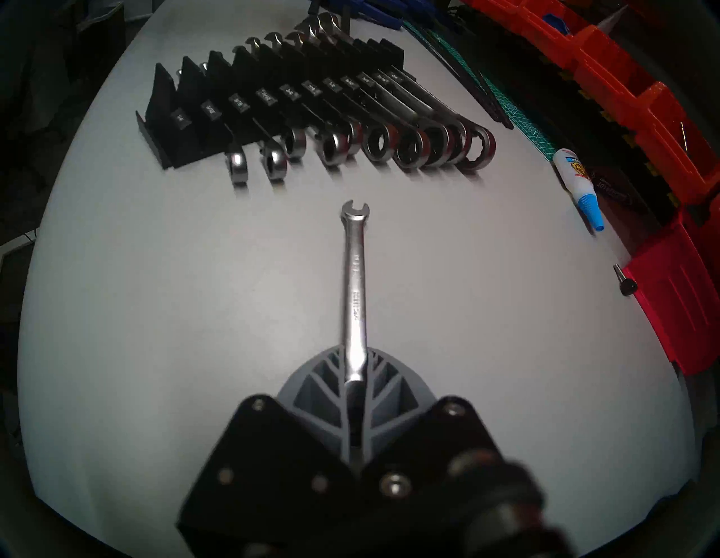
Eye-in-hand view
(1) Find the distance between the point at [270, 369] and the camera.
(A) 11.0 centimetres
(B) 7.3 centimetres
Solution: (A) 11.0 centimetres
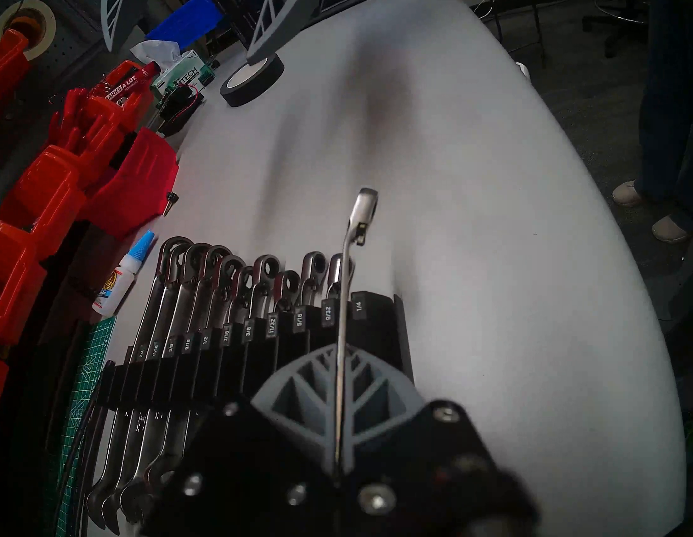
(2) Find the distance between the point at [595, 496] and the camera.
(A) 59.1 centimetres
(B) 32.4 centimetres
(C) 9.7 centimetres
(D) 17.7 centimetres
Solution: (C) 9.7 centimetres
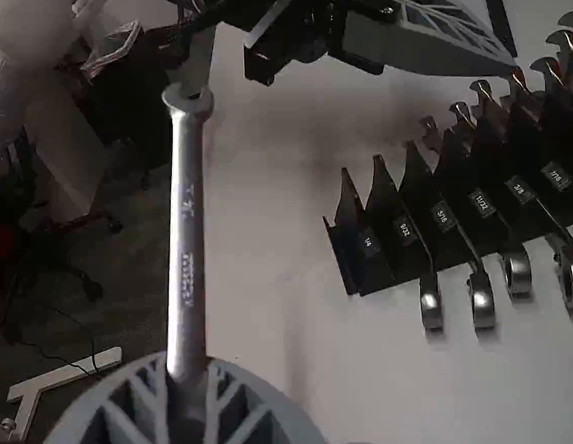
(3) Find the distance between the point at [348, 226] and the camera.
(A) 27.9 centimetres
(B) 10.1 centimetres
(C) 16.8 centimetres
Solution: (A) 27.9 centimetres
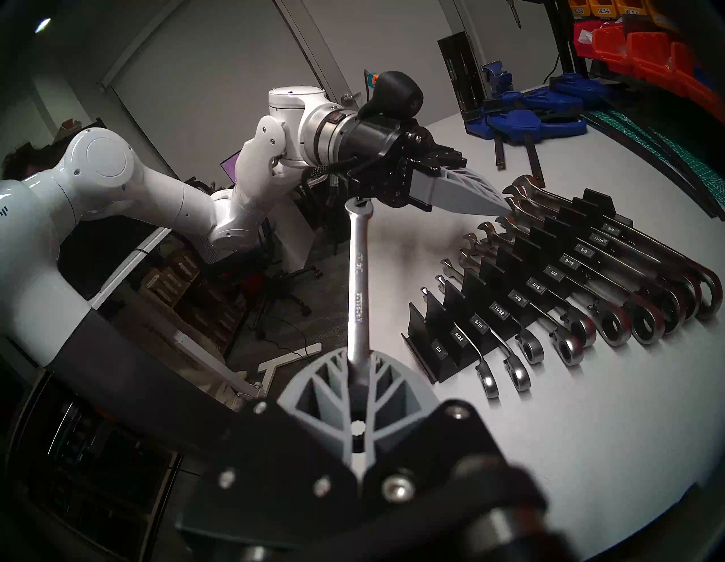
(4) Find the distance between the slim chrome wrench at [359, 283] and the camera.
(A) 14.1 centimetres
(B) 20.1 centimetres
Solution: (A) 14.1 centimetres
